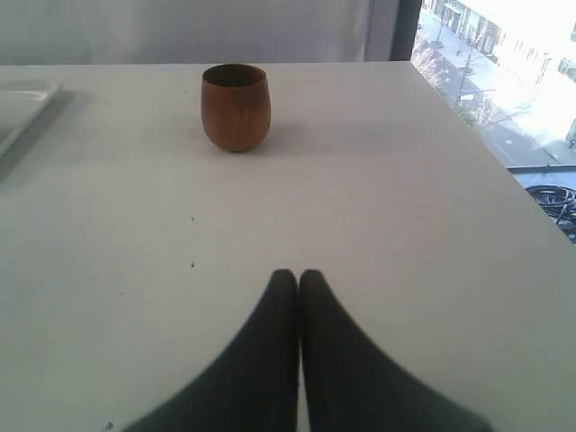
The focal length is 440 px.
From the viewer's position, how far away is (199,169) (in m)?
0.460

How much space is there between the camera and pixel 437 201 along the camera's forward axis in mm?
429

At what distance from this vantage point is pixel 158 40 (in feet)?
2.472

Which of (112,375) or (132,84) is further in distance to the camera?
(132,84)

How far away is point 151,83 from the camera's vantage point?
639mm

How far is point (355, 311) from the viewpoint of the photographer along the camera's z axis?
31.6 centimetres

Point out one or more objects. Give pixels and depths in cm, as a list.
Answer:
- brown wooden cup [235, 105]: 44.5 cm

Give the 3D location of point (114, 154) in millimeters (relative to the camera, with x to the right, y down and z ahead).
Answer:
(-184, -45, 476)

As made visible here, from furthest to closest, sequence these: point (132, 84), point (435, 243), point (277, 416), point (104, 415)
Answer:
point (132, 84) → point (435, 243) → point (104, 415) → point (277, 416)

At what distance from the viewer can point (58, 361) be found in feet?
0.912

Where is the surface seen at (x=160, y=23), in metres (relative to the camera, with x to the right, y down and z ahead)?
(-0.209, -0.285, 0.740)

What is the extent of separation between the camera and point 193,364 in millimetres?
279

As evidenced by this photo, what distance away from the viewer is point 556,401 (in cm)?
26.5

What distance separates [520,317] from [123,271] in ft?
0.959

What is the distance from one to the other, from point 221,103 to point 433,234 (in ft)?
0.777

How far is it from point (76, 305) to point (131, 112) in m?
0.310

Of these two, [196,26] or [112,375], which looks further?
[196,26]

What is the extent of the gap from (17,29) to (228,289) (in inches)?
25.19
